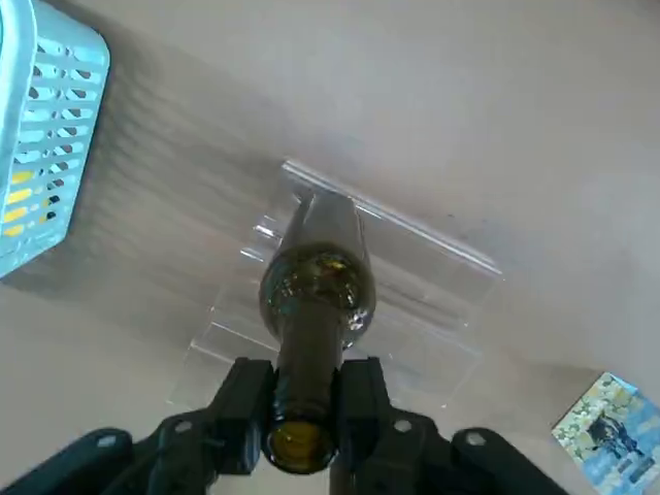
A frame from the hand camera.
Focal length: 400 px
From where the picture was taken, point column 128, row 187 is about 47 cm away.
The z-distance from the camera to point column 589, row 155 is 45 cm.
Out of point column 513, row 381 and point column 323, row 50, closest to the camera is point column 323, row 50.
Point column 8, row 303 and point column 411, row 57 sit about 59 cm from each other.
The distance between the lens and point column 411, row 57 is 42 cm.
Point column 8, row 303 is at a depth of 52 cm.
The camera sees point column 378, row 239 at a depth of 49 cm.
